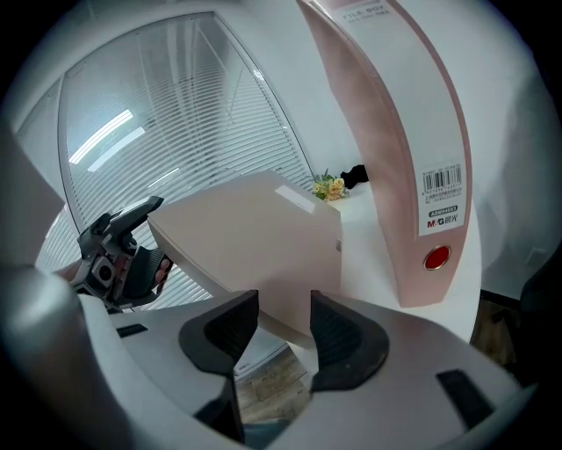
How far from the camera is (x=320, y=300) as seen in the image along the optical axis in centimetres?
8.4

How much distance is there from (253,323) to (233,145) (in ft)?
2.022

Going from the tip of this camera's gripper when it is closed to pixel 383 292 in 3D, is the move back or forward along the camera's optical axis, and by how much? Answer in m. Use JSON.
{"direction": "forward", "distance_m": 0.046}

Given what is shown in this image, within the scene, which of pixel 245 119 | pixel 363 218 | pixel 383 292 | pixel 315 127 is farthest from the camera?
pixel 315 127

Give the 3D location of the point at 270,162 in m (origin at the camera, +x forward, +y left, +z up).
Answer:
(0.586, 0.057, 0.292)

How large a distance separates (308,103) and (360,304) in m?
0.898

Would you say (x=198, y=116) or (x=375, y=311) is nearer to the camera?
(x=375, y=311)

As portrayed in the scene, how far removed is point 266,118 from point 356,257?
0.709 m

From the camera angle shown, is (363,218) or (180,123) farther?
(180,123)

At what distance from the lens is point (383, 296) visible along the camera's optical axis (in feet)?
0.483

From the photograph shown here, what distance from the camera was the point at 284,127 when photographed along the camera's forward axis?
1.913ft

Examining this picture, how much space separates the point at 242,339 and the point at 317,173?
70.3cm

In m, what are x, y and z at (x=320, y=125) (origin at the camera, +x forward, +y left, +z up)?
(0.631, -0.217, 0.560)

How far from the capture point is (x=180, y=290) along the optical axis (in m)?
0.435

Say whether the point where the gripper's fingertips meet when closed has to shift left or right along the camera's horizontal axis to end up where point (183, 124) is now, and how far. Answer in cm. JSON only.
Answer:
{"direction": "left", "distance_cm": 39.7}

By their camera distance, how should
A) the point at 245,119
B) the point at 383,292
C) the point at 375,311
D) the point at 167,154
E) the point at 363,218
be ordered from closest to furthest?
1. the point at 375,311
2. the point at 383,292
3. the point at 363,218
4. the point at 167,154
5. the point at 245,119

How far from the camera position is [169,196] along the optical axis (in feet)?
1.340

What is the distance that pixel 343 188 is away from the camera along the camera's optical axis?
0.496 m

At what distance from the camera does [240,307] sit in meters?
0.077

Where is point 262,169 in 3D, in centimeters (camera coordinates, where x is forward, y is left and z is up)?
(57.2, 9.1, 25.2)

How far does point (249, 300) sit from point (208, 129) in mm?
642

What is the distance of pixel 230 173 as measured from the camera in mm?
512

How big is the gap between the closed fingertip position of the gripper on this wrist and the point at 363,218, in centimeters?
33.7

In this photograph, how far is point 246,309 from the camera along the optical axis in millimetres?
85

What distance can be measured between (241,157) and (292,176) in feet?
0.854

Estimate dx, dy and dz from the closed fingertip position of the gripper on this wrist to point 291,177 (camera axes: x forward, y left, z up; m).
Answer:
(0.534, -0.051, 0.291)

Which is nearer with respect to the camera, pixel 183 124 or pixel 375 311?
pixel 375 311
